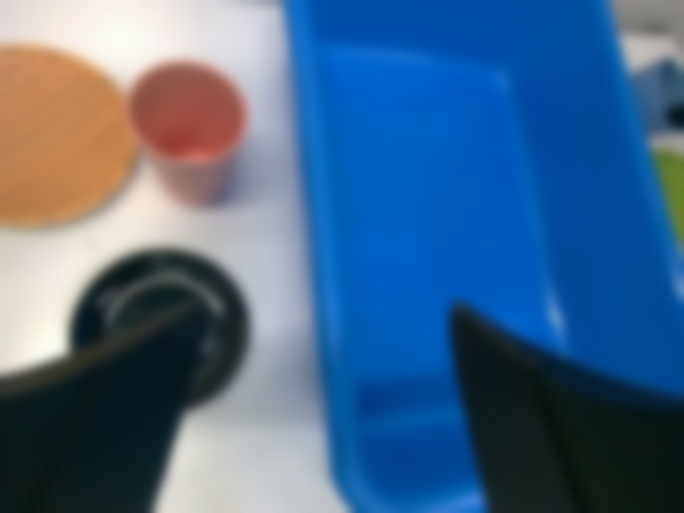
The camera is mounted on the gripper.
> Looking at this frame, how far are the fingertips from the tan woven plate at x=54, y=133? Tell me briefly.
Around 37.7 cm, I'd say.
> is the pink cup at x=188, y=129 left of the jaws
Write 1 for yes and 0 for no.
1
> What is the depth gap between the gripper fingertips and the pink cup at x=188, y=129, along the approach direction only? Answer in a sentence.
The pink cup at x=188, y=129 is 26.0 cm ahead.
